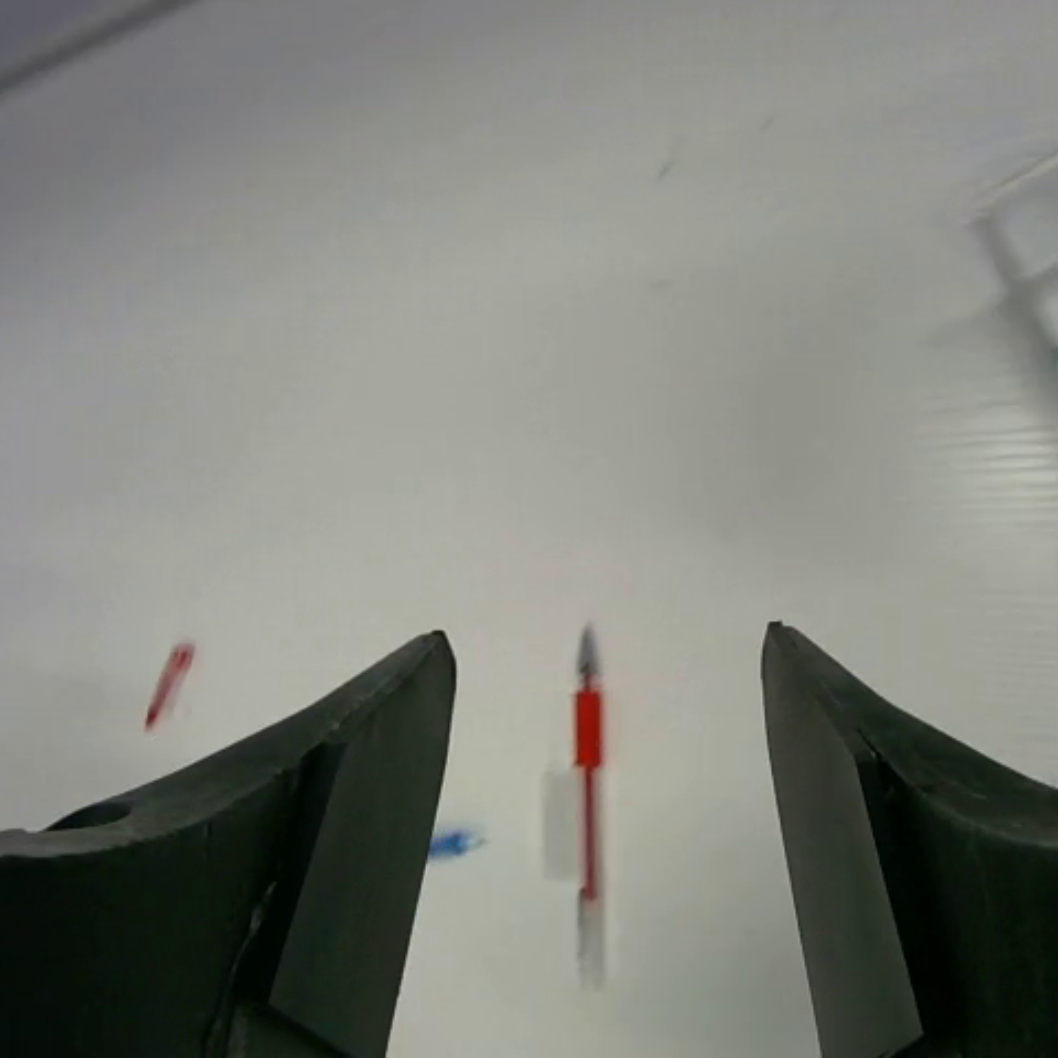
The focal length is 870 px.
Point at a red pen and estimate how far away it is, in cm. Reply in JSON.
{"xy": [591, 682], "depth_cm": 35.2}
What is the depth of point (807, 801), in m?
0.112
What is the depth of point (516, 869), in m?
0.355
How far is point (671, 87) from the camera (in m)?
0.376
